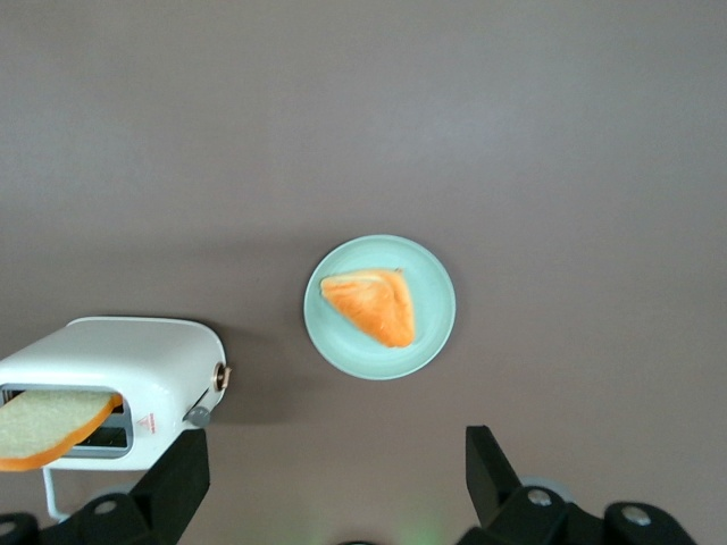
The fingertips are 44.3 cm off the work surface.
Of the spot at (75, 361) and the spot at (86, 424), the spot at (86, 424) is higher.
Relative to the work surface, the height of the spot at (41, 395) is 15.3 cm.
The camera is 58.3 cm above the work surface.
